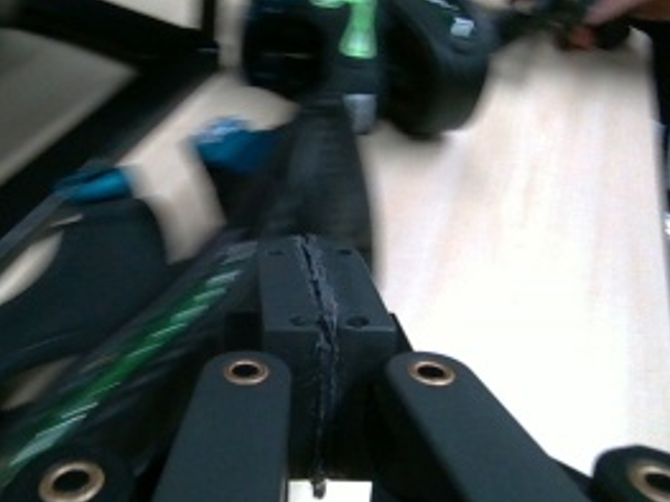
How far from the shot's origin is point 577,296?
26.5cm

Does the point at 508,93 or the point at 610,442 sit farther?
the point at 508,93

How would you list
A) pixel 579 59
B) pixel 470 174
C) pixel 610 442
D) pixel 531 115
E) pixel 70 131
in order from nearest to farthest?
pixel 610 442
pixel 70 131
pixel 470 174
pixel 531 115
pixel 579 59

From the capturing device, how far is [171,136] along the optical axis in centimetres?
27.6

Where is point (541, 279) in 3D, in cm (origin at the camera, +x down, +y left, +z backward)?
(1.3, -9.2, -26.7)

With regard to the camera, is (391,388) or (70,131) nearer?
(391,388)

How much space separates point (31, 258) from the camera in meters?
0.206

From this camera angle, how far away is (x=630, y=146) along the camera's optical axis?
1.187 feet

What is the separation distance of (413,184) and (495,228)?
0.045 metres

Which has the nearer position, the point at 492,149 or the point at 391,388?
the point at 391,388

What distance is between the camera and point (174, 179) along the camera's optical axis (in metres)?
0.255

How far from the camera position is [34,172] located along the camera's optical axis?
0.223 meters

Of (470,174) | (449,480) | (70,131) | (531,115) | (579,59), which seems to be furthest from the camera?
(579,59)

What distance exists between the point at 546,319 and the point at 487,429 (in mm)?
201

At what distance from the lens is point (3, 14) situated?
0.503 ft

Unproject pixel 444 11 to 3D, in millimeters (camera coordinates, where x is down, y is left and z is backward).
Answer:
(-115, -51, -274)

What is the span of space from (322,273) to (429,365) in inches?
1.09

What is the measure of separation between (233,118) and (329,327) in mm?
236

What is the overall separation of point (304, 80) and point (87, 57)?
0.419 feet

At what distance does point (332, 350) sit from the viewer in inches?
3.17

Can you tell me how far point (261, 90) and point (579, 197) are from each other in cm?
18.4

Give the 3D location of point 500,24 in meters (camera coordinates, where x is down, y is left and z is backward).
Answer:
(-0.144, -0.103, -0.365)

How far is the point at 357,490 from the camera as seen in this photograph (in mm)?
183
